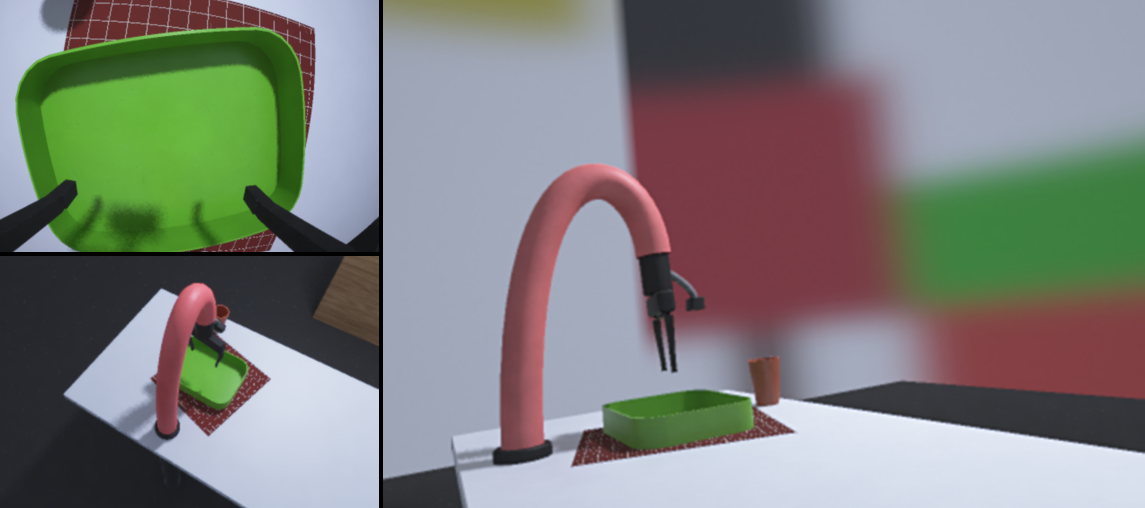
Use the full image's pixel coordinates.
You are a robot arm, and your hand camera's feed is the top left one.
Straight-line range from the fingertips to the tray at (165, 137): 0.101 m.
